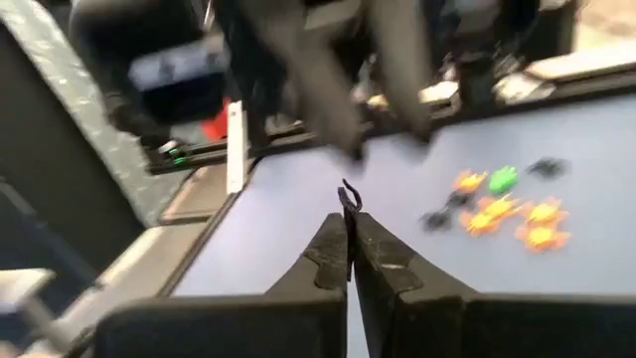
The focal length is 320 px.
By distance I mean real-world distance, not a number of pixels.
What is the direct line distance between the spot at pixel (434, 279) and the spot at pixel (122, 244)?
around 2.250 m
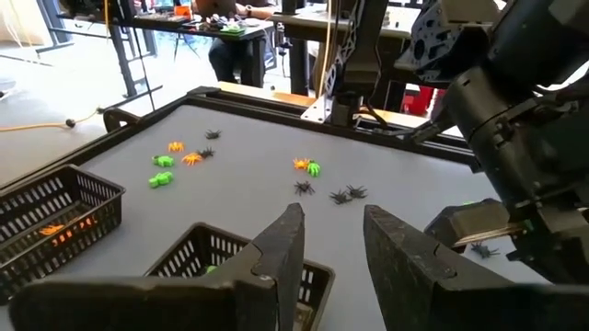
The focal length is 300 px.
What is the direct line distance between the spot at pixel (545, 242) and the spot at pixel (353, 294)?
around 0.194 m
